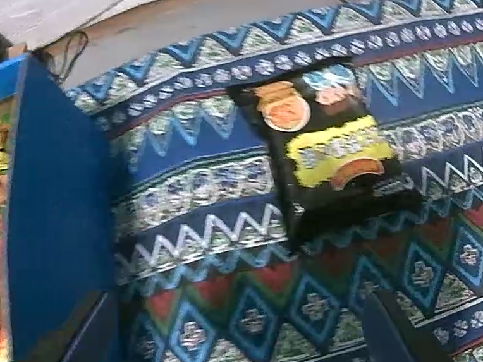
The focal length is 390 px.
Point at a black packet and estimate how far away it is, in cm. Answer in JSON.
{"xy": [336, 170], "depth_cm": 21.2}
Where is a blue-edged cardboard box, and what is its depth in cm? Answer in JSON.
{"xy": [58, 215], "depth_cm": 18.6}
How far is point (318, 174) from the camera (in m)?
0.212
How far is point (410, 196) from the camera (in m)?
0.220
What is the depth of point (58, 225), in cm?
18.4
